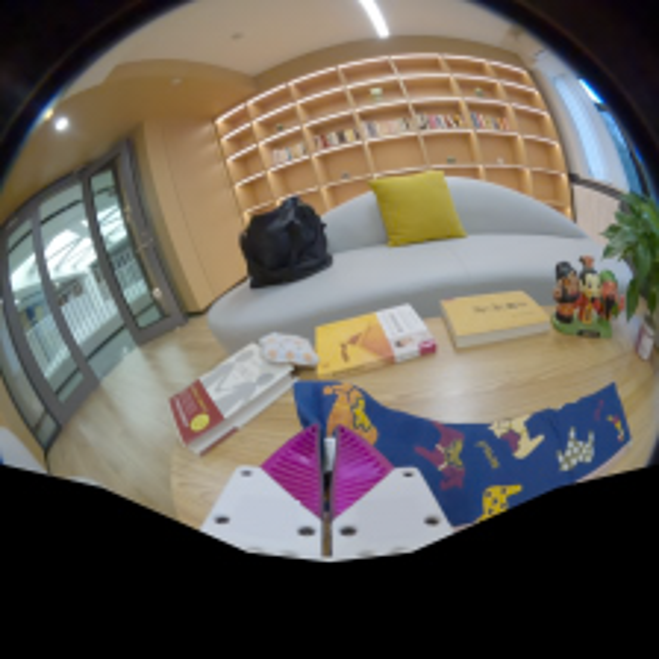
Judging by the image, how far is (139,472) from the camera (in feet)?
2.621

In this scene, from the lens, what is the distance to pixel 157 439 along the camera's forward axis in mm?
991

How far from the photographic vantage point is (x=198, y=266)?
216.4cm

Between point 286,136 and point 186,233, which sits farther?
point 286,136

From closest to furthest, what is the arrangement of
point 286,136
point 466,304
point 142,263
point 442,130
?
1. point 466,304
2. point 442,130
3. point 142,263
4. point 286,136

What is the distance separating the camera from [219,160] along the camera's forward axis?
2.209 metres

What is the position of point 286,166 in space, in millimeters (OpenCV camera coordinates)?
(-470, -1771, 2377)

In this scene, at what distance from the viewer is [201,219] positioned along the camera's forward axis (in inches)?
84.10

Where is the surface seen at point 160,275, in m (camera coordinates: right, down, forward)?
(-1.564, -0.493, 1.959)

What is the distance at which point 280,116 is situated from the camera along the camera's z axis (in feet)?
6.672

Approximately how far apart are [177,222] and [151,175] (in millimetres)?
578

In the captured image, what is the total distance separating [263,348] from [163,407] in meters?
1.228

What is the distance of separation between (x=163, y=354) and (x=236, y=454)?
1.933 metres

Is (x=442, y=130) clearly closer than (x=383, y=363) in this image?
No

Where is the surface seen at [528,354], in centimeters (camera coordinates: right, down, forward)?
(32.0, 4.2, 32.2)

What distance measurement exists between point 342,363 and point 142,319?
8.982 ft

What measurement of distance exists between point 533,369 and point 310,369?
14.84 inches

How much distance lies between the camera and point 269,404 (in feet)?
1.281

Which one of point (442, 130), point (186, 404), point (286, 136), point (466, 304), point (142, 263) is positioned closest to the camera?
point (186, 404)

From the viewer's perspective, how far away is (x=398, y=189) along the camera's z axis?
1085mm

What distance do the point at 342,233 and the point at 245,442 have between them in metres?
1.177

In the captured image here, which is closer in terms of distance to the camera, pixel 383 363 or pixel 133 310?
pixel 383 363

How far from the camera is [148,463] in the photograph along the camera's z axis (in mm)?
855
